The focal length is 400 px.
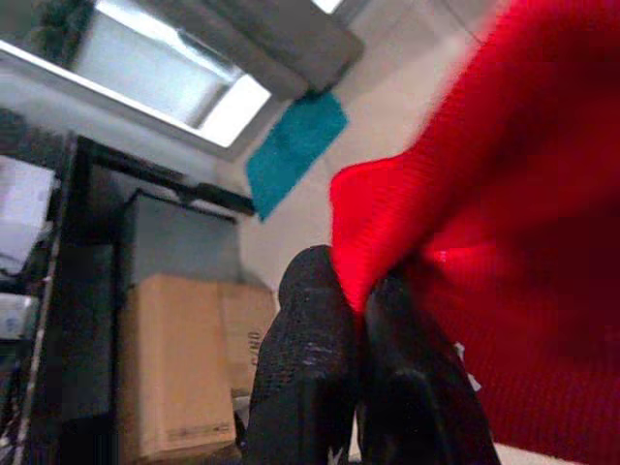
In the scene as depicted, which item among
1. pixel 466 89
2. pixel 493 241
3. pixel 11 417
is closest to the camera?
pixel 466 89

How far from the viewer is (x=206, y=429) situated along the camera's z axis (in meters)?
0.90

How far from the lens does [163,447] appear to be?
2.744 ft

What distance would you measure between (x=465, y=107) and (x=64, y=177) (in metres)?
1.07

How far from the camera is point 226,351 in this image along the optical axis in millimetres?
989

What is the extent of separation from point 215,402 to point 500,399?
968 millimetres

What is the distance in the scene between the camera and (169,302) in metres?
0.96

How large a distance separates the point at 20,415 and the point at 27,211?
437 millimetres

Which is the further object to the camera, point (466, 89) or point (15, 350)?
point (15, 350)

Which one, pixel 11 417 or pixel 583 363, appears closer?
pixel 583 363

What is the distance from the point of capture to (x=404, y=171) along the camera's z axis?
68mm

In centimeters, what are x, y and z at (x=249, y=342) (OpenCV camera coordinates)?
(-17.0, 29.2, 103.6)

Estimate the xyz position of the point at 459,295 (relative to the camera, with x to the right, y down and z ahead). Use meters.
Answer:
(0.033, 0.015, 0.090)

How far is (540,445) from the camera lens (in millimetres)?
72

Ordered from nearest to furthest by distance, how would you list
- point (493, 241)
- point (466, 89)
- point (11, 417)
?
point (466, 89) < point (493, 241) < point (11, 417)

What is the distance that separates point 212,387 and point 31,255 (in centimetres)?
52.7

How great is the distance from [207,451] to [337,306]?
100.6cm

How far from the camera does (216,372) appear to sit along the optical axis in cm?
95.5

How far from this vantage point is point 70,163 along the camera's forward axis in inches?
37.41

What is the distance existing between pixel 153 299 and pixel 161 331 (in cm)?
8.4

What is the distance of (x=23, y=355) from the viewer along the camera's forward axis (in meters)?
0.79

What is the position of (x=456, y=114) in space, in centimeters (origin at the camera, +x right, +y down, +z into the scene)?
(2.3, -1.9, 6.2)

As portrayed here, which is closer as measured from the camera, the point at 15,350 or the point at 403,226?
the point at 403,226
